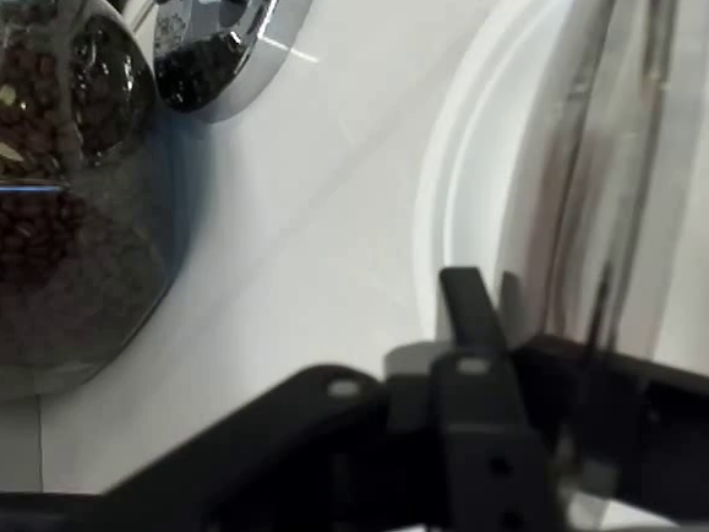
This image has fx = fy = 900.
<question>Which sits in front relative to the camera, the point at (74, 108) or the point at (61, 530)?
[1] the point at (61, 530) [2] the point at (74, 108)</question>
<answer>1</answer>
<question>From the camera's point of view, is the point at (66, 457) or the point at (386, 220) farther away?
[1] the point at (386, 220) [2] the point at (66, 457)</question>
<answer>2</answer>
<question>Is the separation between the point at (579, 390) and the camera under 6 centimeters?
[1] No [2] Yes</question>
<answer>1</answer>
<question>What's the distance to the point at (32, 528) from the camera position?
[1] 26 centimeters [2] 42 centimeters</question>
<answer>1</answer>
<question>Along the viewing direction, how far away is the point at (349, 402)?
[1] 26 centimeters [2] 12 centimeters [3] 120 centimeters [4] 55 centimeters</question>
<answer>2</answer>
